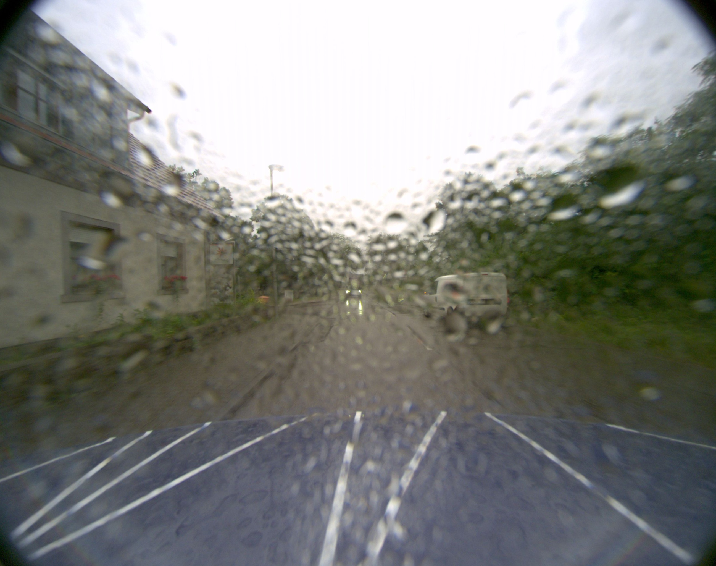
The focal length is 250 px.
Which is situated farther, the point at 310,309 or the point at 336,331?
the point at 310,309

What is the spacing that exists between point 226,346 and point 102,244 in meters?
3.78

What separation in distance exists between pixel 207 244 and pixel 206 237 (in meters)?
0.29

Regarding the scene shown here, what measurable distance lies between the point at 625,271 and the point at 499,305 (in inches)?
130

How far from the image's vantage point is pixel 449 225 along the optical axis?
81.5 ft

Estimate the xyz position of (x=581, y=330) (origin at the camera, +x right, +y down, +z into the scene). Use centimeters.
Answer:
(579, 117, 655)

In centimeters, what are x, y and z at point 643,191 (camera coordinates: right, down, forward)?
(662, -219, 586)

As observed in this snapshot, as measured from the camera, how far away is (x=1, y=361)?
4.13m

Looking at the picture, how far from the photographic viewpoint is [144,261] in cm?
704

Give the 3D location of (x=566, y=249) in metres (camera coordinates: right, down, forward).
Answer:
(7.49, -1.32, 9.08)

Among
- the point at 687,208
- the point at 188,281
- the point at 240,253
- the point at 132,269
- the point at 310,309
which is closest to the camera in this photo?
the point at 687,208

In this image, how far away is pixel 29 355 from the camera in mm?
4478

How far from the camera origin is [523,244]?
11.2 m

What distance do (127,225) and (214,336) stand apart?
3.68 m

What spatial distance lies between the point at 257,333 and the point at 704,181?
45.6 feet

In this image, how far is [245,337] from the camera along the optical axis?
771cm

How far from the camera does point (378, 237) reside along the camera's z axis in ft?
194

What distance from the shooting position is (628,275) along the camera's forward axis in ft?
22.3

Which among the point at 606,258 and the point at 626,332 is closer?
the point at 626,332

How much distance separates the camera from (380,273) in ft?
192

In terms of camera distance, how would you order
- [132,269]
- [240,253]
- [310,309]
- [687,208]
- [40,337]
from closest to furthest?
1. [40,337]
2. [687,208]
3. [132,269]
4. [310,309]
5. [240,253]

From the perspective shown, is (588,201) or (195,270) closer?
(588,201)

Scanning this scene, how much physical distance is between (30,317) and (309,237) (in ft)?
131
